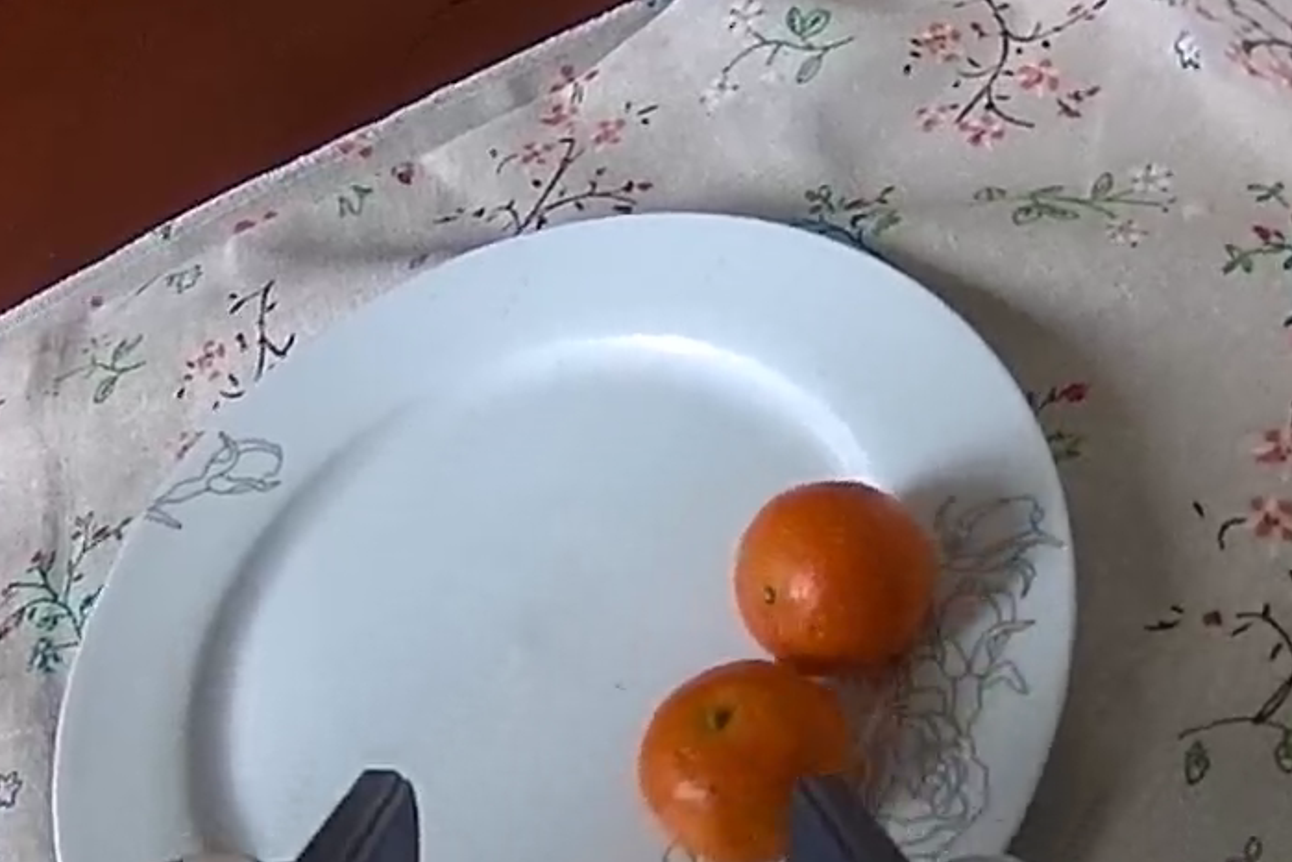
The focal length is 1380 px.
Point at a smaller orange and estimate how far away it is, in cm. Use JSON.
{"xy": [751, 727], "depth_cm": 20.3}
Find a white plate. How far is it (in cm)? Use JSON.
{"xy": [451, 544], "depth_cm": 28.3}
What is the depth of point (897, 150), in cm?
31.1
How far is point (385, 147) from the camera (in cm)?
37.6
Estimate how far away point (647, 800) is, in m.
0.21
